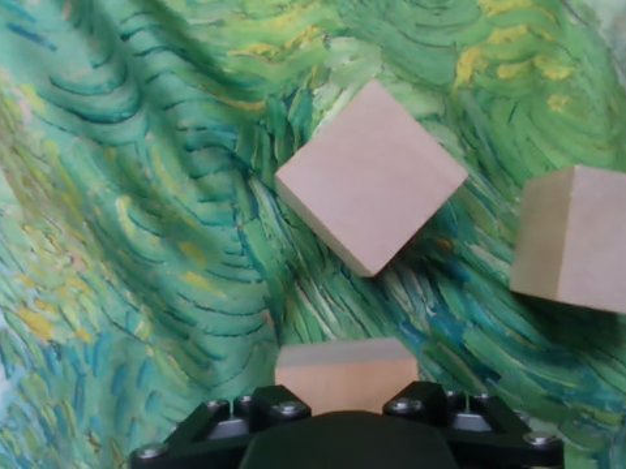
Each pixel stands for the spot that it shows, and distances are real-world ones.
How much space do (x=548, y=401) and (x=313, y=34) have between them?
21.2 cm

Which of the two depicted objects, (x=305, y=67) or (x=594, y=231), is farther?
(x=305, y=67)

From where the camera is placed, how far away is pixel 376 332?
0.289m

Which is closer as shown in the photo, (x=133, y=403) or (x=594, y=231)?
(x=594, y=231)

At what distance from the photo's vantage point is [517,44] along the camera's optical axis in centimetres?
29.4

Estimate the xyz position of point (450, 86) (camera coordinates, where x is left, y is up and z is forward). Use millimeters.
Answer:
(-69, 75, 293)

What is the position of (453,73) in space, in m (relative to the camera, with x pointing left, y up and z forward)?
(-0.071, 0.081, 0.293)

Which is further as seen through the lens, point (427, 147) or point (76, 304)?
point (76, 304)

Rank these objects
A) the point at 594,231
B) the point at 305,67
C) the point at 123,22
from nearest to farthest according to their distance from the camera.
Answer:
the point at 594,231 → the point at 123,22 → the point at 305,67

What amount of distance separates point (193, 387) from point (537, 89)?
0.739 feet

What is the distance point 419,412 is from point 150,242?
175 millimetres

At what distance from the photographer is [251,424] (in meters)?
0.156

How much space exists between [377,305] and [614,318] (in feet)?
0.385

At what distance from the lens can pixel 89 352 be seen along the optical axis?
28.7 cm

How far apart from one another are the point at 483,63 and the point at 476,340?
139mm

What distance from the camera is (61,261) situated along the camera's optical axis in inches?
11.38

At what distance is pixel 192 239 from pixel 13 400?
0.366 feet

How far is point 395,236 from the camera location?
0.231 meters

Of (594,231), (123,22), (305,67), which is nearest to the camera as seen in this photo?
(594,231)

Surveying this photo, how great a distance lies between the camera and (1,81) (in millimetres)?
289

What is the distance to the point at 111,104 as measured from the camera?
289mm

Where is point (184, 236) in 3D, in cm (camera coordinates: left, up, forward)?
(6.0, -0.1, 28.3)

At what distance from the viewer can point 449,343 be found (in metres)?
0.284
